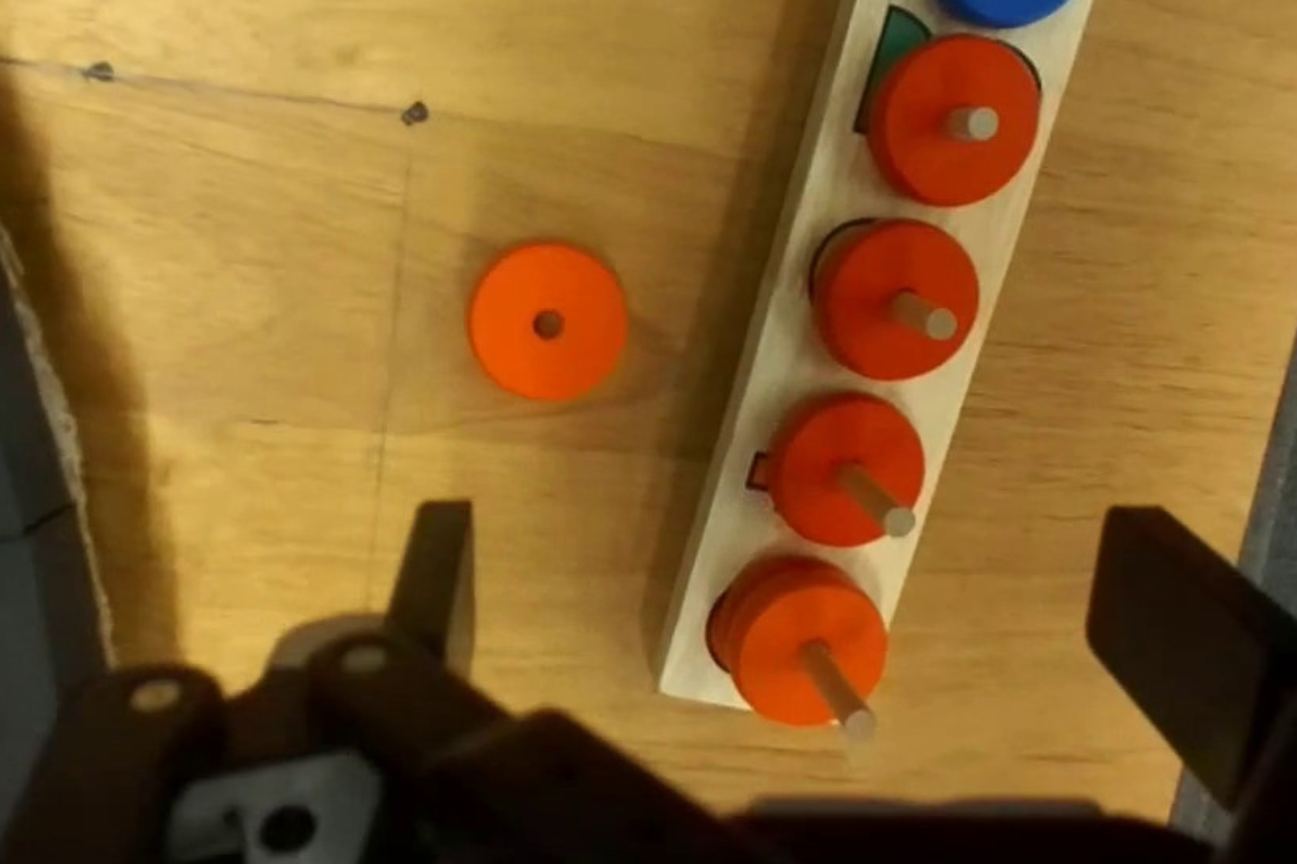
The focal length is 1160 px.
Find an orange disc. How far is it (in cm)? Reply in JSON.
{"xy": [546, 318], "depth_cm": 27.4}
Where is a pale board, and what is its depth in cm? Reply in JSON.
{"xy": [788, 370], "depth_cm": 27.7}
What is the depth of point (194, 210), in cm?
26.6
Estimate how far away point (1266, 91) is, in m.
0.283
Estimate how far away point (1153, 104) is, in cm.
28.1
